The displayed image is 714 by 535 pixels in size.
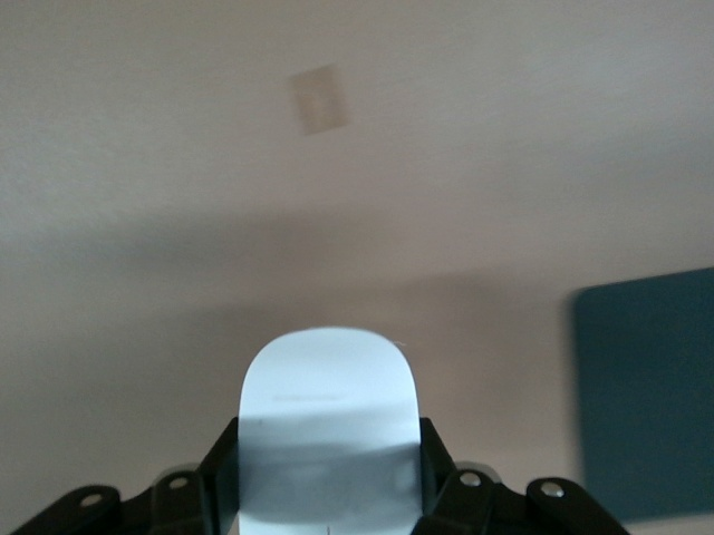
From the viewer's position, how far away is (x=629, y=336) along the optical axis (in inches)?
9.52

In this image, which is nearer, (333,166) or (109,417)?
(333,166)

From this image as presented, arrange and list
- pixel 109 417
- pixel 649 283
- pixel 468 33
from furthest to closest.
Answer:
pixel 109 417 → pixel 649 283 → pixel 468 33

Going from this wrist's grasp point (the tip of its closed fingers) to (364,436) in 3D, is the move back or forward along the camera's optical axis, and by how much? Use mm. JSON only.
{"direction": "back", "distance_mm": 23}

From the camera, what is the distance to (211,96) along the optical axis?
0.706ft

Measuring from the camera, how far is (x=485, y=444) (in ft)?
0.85

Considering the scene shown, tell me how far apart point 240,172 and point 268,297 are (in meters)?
0.07

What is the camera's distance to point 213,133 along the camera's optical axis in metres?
0.22

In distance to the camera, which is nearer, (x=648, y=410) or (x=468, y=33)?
(x=468, y=33)

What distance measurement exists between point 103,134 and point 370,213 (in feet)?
0.47

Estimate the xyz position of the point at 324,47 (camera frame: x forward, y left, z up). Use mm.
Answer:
(209, 18, 110)

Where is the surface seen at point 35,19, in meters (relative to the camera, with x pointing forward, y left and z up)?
(0.208, 0.157, 0.122)

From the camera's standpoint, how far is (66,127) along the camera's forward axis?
219 millimetres

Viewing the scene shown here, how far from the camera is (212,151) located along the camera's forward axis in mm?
221

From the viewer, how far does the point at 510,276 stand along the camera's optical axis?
0.23 m

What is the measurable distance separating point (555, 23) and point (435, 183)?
0.306 feet

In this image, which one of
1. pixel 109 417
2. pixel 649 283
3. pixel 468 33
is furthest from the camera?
pixel 109 417

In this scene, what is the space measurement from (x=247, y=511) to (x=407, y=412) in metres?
0.06

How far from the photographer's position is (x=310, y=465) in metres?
0.14

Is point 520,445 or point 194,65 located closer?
point 194,65

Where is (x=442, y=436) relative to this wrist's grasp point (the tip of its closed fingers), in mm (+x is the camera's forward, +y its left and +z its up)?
(94, -59, -36)

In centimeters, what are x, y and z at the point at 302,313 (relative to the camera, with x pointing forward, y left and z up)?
(24.1, 3.2, -2.3)

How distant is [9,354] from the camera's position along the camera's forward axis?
249mm

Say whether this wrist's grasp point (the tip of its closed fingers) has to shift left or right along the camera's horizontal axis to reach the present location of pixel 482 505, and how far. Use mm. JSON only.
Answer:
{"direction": "right", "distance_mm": 40}

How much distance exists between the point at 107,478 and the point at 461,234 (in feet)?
0.86

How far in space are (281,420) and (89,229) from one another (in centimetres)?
16.7

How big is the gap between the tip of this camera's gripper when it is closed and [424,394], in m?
0.10
